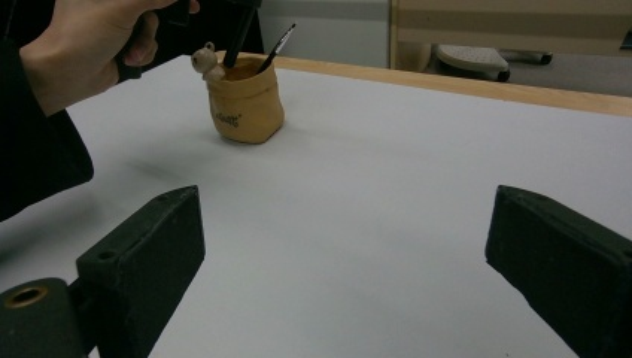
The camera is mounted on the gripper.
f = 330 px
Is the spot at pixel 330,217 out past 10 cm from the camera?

yes

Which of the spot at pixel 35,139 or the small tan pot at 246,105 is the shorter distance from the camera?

the spot at pixel 35,139

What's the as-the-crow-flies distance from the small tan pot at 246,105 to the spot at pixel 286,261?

17.8 cm

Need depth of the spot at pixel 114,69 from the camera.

27.4 cm

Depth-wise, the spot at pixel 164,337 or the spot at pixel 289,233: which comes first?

the spot at pixel 164,337

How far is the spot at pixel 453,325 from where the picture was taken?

19.0 cm

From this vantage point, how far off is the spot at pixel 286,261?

24.0 cm

